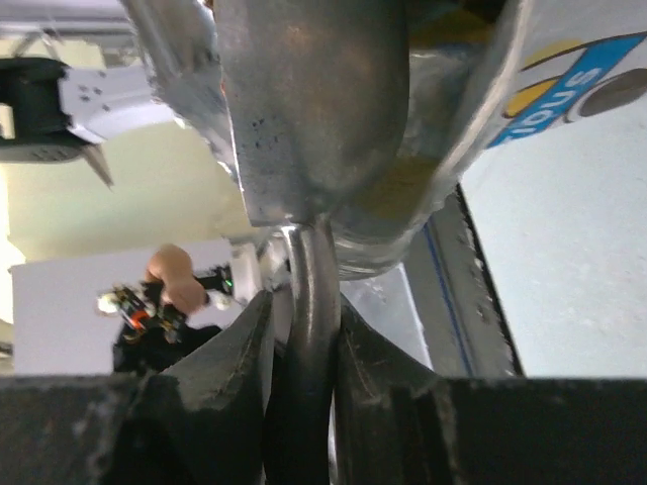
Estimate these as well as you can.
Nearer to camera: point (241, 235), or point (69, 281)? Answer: point (69, 281)
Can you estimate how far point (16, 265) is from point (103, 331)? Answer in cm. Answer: 52 cm
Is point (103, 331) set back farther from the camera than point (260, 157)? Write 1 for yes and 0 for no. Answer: 1
